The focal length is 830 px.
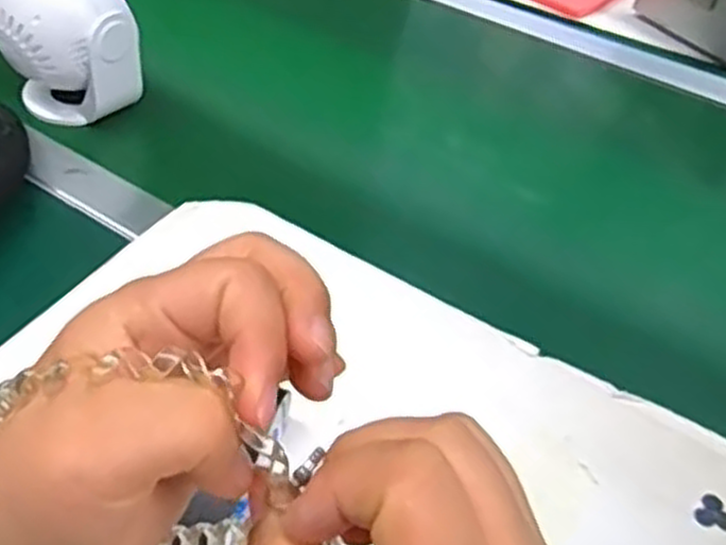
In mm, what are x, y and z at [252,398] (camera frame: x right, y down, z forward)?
(-26, 29, 191)

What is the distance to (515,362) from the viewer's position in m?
0.481

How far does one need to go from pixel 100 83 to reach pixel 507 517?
0.494 meters

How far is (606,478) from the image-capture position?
44.0cm

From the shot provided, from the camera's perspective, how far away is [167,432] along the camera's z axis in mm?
181

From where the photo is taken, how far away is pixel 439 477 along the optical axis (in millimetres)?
176

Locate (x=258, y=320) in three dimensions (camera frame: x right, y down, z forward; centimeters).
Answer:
(-2.5, 1.1, 19.8)

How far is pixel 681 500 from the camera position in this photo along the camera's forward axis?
0.435m

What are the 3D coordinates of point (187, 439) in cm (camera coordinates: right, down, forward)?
(-3.9, 3.6, 18.2)

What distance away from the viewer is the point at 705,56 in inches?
30.76

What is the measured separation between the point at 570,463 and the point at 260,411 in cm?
29.2

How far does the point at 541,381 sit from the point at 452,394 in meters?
0.052

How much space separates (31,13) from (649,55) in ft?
1.836

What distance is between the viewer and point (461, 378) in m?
0.470

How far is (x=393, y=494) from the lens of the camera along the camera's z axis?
171mm

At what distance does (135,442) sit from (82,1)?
458mm

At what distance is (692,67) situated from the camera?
788 millimetres
